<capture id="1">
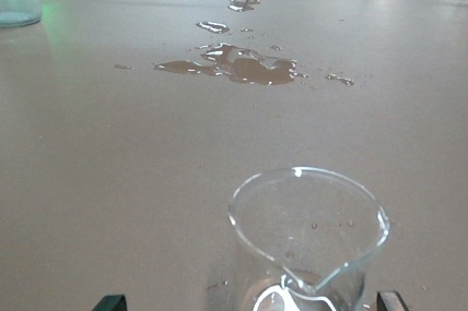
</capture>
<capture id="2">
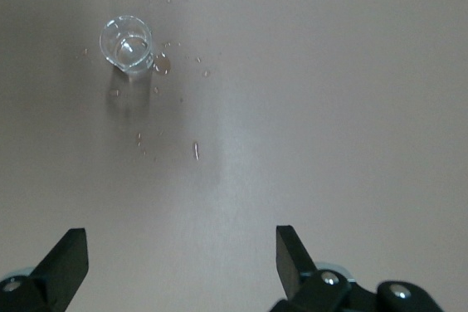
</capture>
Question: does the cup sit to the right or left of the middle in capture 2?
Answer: Left

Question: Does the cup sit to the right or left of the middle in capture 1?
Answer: Right

